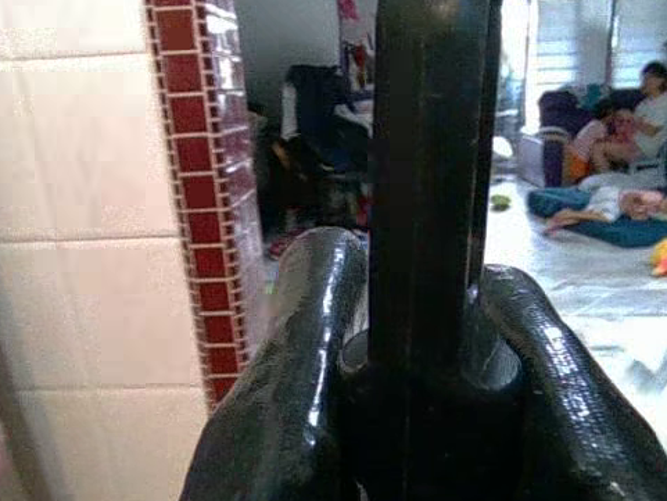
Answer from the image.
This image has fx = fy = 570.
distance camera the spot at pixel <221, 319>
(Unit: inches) Roughly 32.1in from the viewpoint.
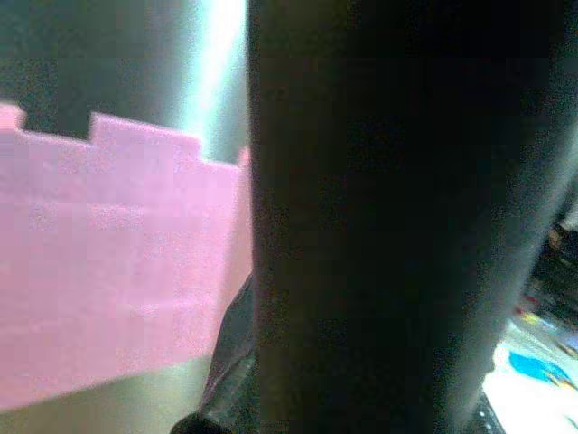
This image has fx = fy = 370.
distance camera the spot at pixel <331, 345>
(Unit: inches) Roughly 2.9in from the viewpoint.
